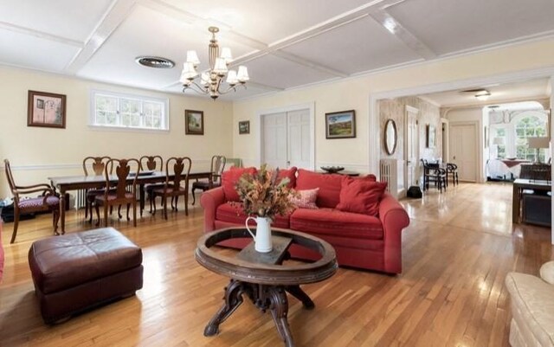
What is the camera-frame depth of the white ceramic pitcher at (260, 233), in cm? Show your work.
Edges: (258, 216), (258, 252)
True size across the view ≈ 23.8 cm
Apparent size = 252 - 216 = 36 px
Focal length ≈ 290 px
Depth = focal length * true size / apparent size = 290 * 23.8 / 36 = 191.7 cm
